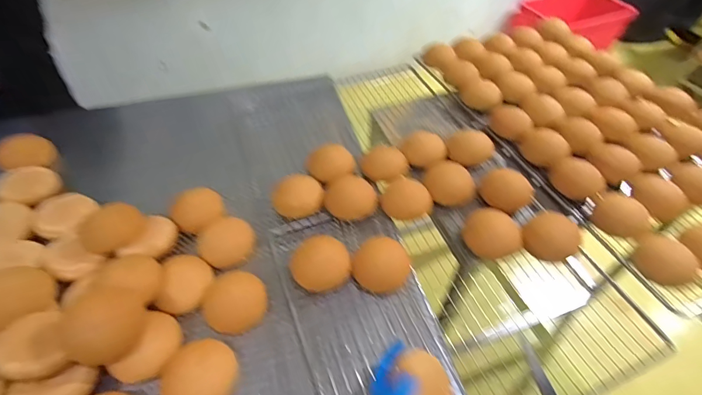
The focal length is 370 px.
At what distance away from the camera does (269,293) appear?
644 mm

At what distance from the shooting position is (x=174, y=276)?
0.616 m

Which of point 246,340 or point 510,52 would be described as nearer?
point 246,340

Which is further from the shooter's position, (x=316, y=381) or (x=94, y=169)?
(x=94, y=169)

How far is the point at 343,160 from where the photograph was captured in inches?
30.66

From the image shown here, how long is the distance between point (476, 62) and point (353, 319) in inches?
32.72

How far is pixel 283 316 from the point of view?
61.2cm

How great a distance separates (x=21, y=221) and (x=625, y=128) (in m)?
1.289

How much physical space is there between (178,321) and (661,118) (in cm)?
115.4

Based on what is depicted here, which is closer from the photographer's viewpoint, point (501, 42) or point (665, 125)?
point (665, 125)

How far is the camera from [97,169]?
1087mm

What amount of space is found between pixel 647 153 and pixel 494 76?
0.418 metres

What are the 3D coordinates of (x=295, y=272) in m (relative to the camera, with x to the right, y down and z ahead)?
(-0.094, 0.128, 0.630)

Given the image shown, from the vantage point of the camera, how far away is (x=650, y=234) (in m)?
0.708

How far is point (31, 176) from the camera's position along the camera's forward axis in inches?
29.16

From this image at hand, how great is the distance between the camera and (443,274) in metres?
0.920

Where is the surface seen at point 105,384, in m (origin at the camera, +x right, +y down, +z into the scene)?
(-0.344, 0.262, 0.515)

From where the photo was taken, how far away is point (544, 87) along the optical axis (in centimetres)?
101.8

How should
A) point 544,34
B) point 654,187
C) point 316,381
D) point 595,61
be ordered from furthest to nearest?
point 544,34 → point 595,61 → point 654,187 → point 316,381

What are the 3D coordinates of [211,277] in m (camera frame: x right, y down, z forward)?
(-0.249, 0.143, 0.658)

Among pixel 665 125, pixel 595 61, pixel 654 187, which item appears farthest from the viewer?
pixel 595 61

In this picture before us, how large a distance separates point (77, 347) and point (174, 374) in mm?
134

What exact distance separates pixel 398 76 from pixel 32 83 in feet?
3.182
